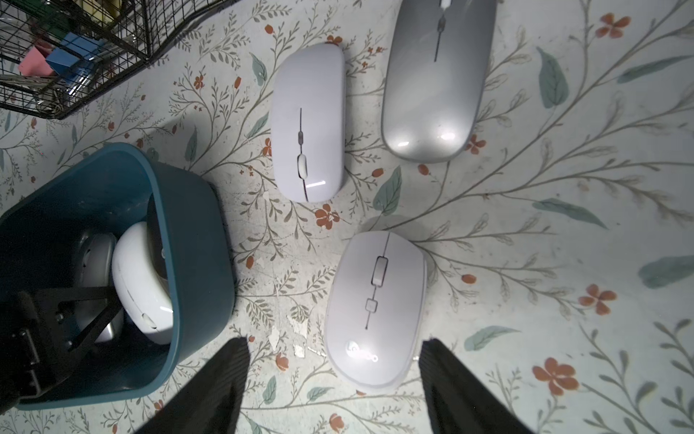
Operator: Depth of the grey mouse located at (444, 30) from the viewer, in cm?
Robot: 14.2cm.
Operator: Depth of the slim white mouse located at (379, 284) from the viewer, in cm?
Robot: 15.0cm.
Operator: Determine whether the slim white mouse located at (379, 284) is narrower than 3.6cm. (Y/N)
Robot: N.
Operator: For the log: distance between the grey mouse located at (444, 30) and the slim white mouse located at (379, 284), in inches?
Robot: 5.7in.
